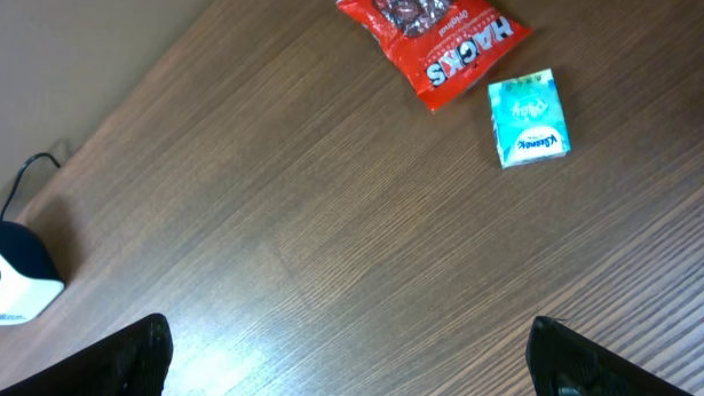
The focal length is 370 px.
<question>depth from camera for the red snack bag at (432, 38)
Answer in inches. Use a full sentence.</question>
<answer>In camera coordinates, the red snack bag at (432, 38) has a depth of 13.8 in.</answer>
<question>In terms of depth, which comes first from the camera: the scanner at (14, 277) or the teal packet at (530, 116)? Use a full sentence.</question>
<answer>Of the scanner at (14, 277) and the teal packet at (530, 116), the shallower in depth is the teal packet.</answer>
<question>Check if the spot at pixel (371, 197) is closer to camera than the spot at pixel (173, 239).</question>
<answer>yes</answer>
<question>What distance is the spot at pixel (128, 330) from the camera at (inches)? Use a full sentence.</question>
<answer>The spot at pixel (128, 330) lies at roughly 3.1 in from the camera.</answer>
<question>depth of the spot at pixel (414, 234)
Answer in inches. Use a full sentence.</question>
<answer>The spot at pixel (414, 234) sits 14.1 in from the camera.</answer>
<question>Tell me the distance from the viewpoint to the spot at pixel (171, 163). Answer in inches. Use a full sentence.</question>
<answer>The spot at pixel (171, 163) is at a depth of 18.1 in.</answer>
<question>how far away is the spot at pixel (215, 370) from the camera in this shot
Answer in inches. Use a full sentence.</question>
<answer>From where the picture was taken, the spot at pixel (215, 370) is about 15.8 in away.</answer>
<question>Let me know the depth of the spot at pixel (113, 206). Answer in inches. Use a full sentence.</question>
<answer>The scene depth at the spot at pixel (113, 206) is 18.7 in.</answer>
